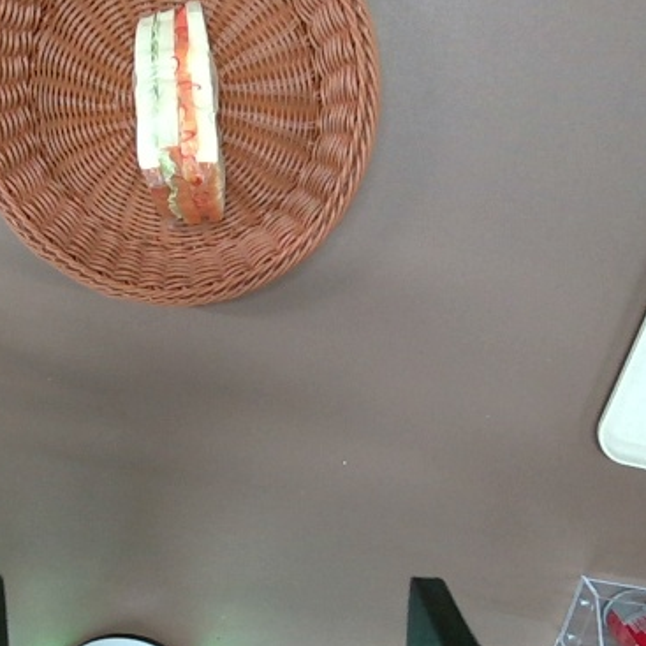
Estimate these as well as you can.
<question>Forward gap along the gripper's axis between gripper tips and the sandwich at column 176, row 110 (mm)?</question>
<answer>295 millimetres</answer>
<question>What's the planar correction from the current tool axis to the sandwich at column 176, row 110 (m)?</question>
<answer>0.040 metres to the left, 0.168 metres up</answer>
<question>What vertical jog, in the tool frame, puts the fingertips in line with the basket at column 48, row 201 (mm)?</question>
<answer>118 millimetres up</answer>
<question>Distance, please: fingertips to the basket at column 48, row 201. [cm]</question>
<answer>42.9 centimetres</answer>
